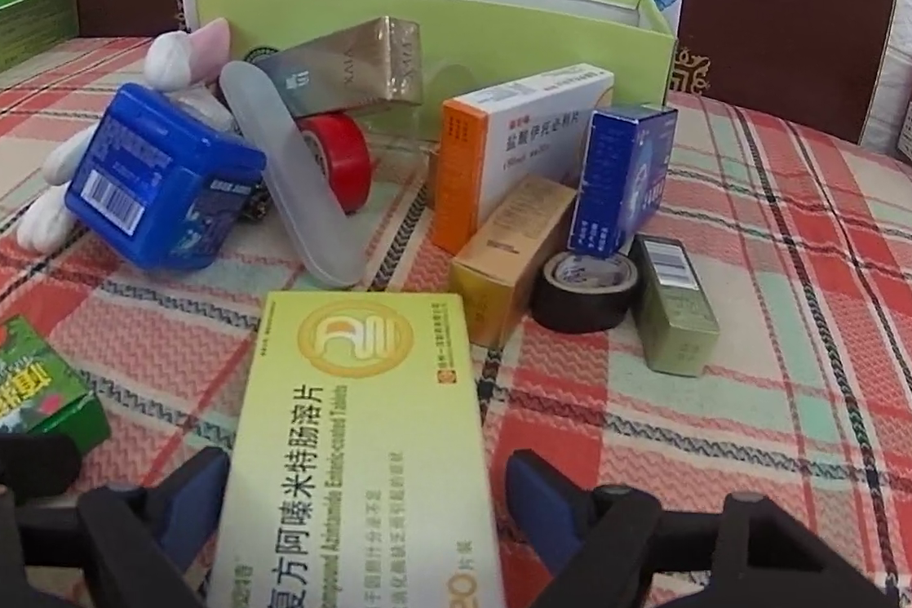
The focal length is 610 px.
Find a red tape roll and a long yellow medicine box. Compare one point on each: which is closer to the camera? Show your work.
Red tape roll: at (337, 161), depth ≈ 25.7 cm
Long yellow medicine box: at (365, 451), depth ≈ 15.3 cm
Comparison: 15.3 < 25.7
Answer: long yellow medicine box
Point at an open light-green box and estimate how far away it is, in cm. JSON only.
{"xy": [447, 19], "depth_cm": 29.0}
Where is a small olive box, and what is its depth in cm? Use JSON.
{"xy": [675, 304], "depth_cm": 20.0}
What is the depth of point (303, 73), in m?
0.280
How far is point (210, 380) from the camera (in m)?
0.199
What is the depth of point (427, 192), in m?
0.288
